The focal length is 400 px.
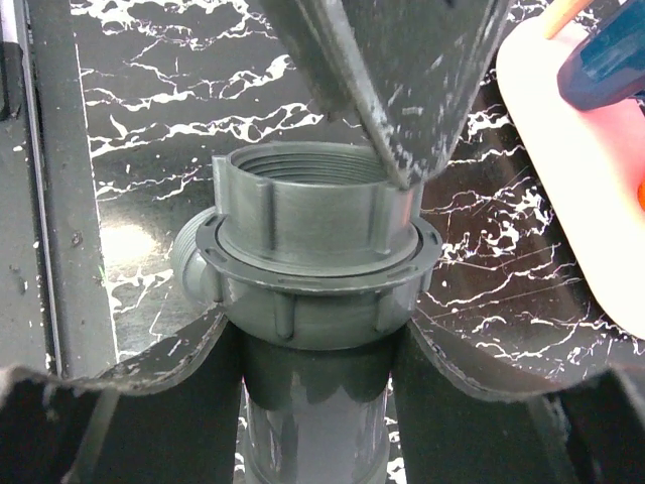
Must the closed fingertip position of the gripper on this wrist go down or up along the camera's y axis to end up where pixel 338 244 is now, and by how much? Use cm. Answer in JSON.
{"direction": "up", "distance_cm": 2.0}

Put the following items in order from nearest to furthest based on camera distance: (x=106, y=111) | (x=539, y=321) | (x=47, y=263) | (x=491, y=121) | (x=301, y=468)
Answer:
(x=301, y=468), (x=47, y=263), (x=106, y=111), (x=539, y=321), (x=491, y=121)

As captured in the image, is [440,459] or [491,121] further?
[491,121]

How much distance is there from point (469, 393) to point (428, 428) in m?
0.032

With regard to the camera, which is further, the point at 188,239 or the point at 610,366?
the point at 610,366

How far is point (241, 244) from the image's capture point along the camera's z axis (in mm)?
98

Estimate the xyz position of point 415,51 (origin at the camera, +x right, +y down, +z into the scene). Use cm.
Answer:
(1.6, -3.5, 7.2)

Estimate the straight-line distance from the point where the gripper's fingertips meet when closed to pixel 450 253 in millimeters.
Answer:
271

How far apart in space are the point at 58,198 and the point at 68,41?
14.3 cm

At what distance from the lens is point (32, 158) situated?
1.019 feet

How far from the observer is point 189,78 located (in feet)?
1.184

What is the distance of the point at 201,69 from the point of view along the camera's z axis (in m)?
0.366

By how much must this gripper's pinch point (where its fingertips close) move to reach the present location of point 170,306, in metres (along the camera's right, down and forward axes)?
(-0.121, 0.028, 0.162)

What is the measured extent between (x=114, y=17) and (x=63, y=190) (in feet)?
0.555

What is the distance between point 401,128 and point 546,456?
0.194 ft

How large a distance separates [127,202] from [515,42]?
0.444m

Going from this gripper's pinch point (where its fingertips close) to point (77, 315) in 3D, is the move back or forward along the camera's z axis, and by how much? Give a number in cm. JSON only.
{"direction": "forward", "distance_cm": 14.8}

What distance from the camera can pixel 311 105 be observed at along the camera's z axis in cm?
38.8

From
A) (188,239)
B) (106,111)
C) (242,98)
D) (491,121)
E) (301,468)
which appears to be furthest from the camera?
(491,121)

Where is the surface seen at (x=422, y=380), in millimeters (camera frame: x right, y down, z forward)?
(24, 34, 99)

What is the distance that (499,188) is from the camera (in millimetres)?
425

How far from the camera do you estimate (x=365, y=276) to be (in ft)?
0.303

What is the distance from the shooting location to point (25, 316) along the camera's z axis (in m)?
0.283

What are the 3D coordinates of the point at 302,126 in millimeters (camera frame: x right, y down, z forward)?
(-23, -115, 379)

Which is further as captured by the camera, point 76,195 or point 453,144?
point 76,195

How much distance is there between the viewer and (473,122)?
0.437m

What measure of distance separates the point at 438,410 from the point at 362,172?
0.073 meters
